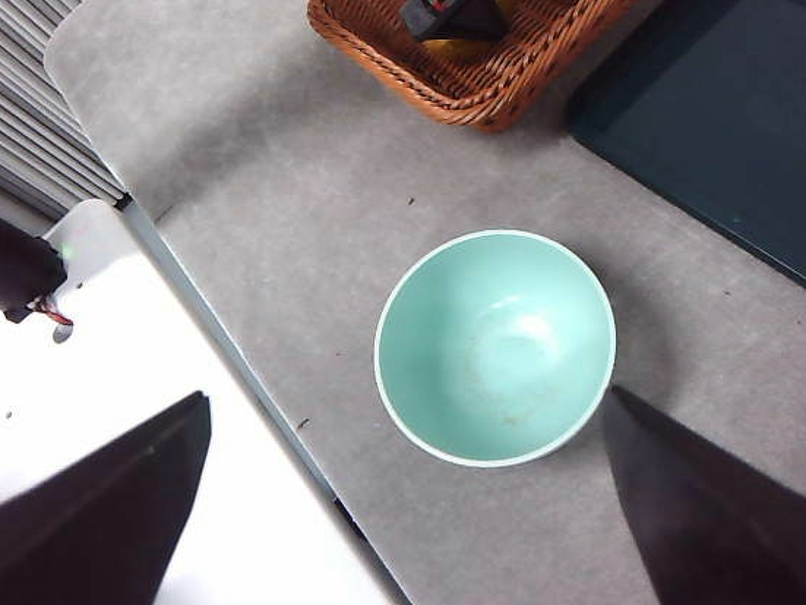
fingers to the plate at (746, 123) forward along the gripper's axis = 11 in.
left/right shift for the bowl at (495, 343) = 2 in to the right.
the bowl at (495, 343) distance along gripper axis = 9 in.
the plate at (746, 123) side relative to gripper (left/right) = Right.
